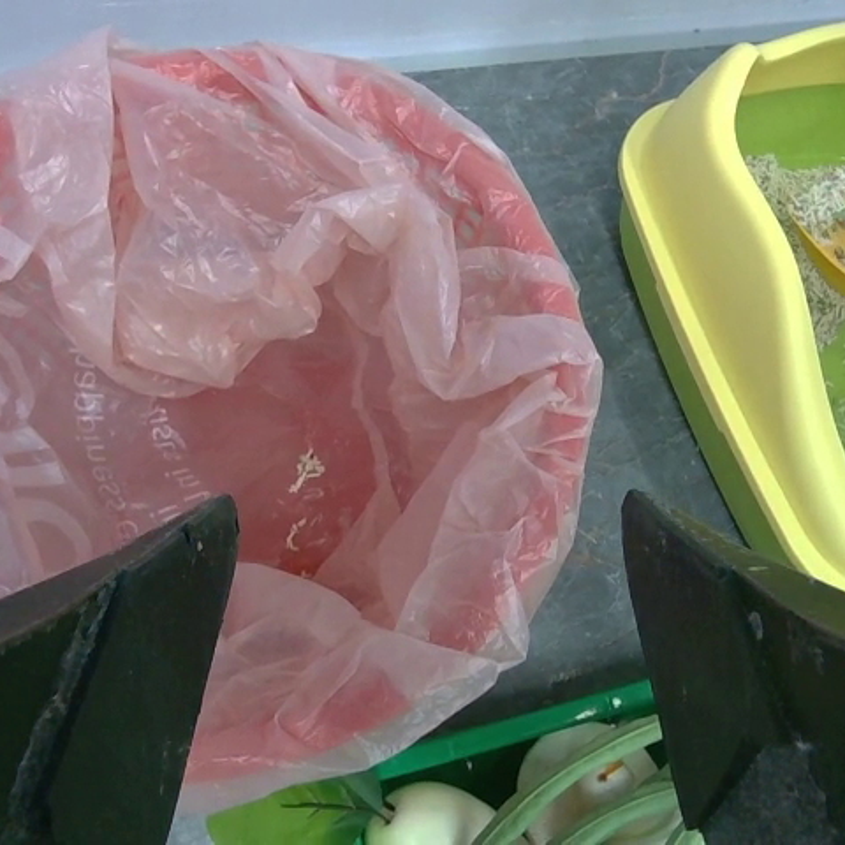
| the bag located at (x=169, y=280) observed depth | 26.1 centimeters |
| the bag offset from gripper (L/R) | left: 9.8 centimeters |
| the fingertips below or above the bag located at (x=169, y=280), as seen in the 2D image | below |
